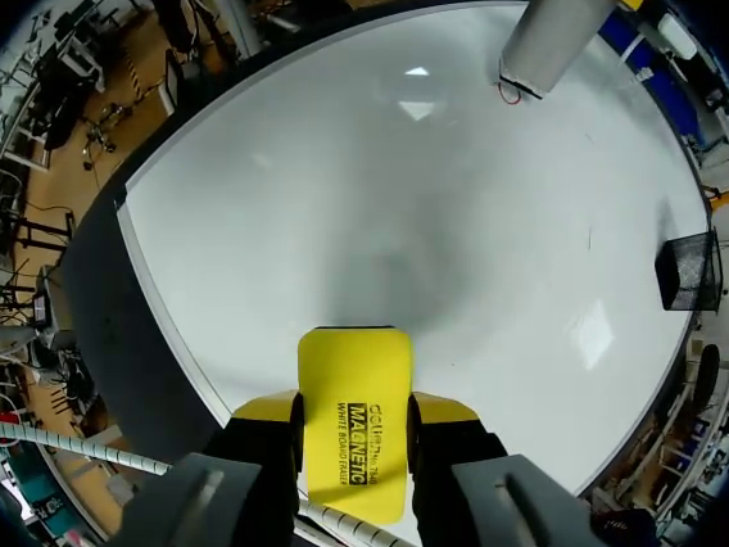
Give the depth of the eraser at <352, 412> relative to the camera. Report lengths in metres. Return JSON. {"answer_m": 0.10}
Point <399, 127> to point <440, 127>, how far? Report lengths in metres. Return JSON. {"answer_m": 0.03}
What is the distance between the camera and point <440, 127>? Report lengths in metres. Return JSON. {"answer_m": 0.19}
Tell me how far into the scene point <449, 406> sits, measured from the camera. Report lengths in metres. Return JSON. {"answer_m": 0.08}
distance from camera to point <216, 340>? Report lengths in metres. Return JSON. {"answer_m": 0.18}
